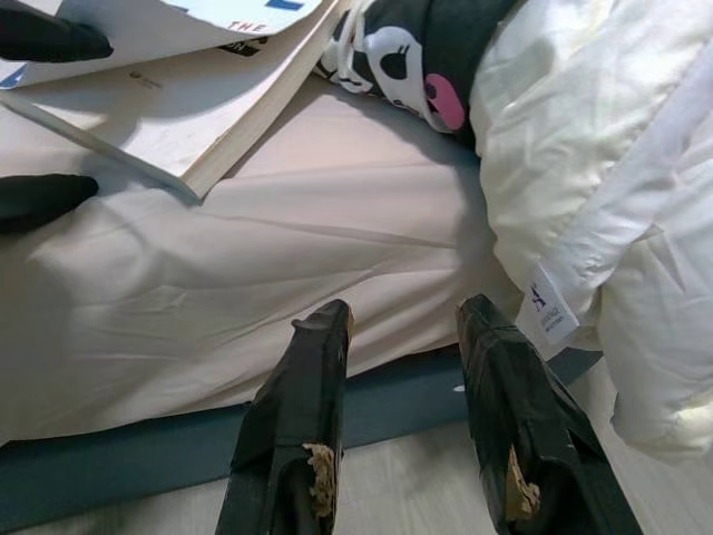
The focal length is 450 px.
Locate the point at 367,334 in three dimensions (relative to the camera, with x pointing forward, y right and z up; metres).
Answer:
(0.346, 0.009, -0.054)

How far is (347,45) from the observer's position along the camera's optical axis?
0.940 feet

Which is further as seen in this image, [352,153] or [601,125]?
[352,153]

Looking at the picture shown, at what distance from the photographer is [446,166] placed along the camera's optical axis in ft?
0.944

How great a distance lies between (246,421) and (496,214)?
20.1 cm

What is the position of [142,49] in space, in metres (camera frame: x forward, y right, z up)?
(0.235, -0.110, 0.111)

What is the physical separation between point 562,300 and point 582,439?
18.5 centimetres

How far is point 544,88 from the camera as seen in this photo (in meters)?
0.203

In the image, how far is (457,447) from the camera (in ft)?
2.089

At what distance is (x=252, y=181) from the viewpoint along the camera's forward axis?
25.6 centimetres

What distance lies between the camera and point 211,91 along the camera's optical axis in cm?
24.8

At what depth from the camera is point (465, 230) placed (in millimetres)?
303

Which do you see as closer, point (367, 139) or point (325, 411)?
point (325, 411)

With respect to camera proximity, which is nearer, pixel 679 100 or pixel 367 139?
pixel 679 100

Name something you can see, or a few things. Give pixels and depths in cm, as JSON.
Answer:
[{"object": "book", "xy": [167, 100], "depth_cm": 24.4}]

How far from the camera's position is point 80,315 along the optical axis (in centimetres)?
26.0

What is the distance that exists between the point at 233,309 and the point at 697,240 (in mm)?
256

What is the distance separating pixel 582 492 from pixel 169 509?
0.603 metres
